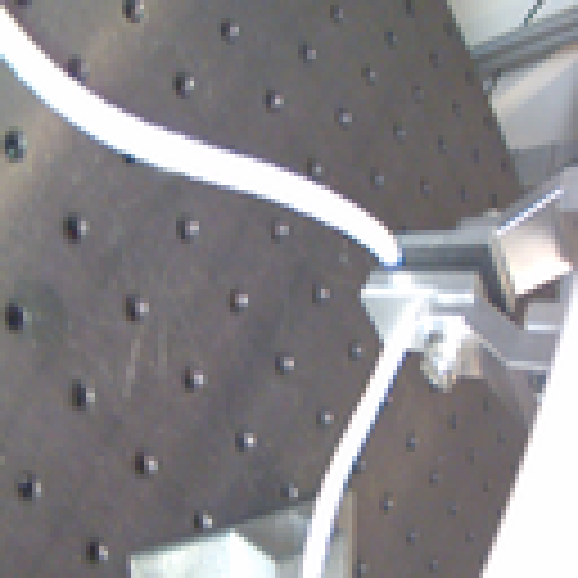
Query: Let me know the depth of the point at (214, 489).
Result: 137 millimeters.
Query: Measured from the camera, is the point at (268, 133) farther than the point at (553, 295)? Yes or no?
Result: No.
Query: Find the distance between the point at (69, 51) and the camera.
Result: 114 millimeters.
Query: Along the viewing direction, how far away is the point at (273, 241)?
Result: 153 millimeters.
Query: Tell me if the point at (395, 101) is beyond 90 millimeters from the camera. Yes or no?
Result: Yes.
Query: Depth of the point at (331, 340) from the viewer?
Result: 167 millimeters.
